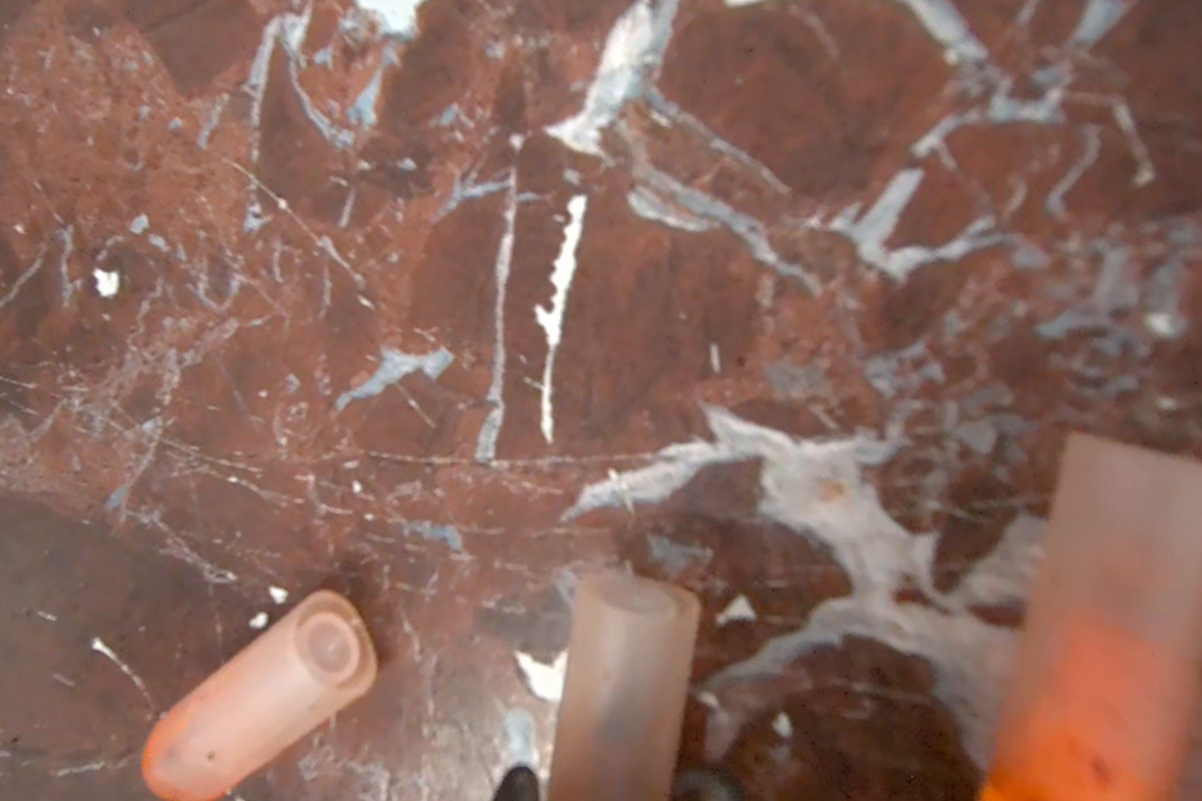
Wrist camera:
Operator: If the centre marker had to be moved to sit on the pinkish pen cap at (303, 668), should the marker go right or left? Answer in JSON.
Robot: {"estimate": "left"}
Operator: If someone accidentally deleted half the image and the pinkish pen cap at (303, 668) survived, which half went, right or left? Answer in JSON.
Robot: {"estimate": "right"}
